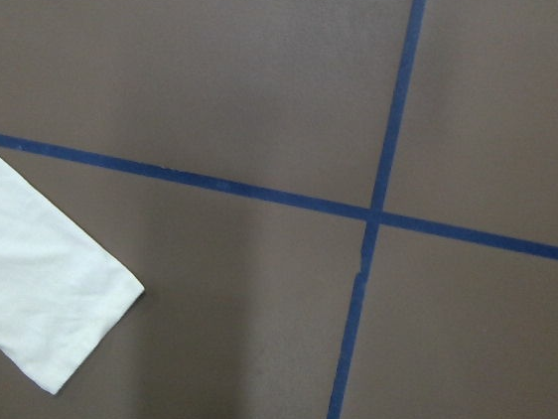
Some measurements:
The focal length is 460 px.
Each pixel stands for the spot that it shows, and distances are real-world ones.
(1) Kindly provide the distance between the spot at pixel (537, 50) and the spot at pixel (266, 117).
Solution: Approximately 21.0 cm
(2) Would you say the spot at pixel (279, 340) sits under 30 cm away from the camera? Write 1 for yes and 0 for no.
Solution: 0
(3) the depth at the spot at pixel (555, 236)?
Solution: Approximately 35.4 cm
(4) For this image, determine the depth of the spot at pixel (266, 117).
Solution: Approximately 35.6 cm
